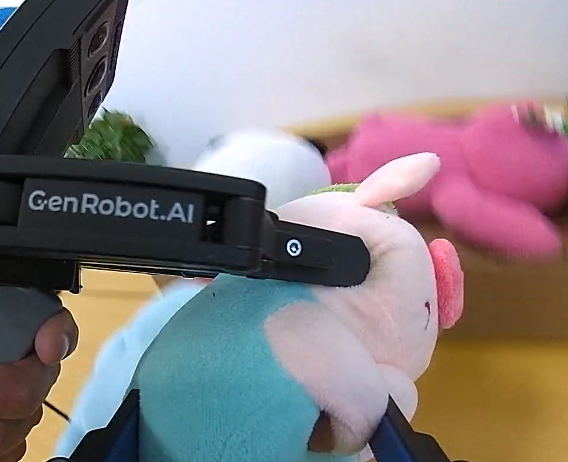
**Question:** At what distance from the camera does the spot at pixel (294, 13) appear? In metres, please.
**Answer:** 0.911 metres

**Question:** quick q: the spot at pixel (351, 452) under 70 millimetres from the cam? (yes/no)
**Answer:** No

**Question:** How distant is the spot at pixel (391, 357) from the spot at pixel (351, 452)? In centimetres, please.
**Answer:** 3.7 centimetres

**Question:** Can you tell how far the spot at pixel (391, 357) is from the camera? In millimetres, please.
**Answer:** 119 millimetres

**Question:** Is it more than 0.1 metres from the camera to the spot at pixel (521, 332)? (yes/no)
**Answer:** Yes

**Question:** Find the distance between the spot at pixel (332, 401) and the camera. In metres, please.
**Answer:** 0.094 metres

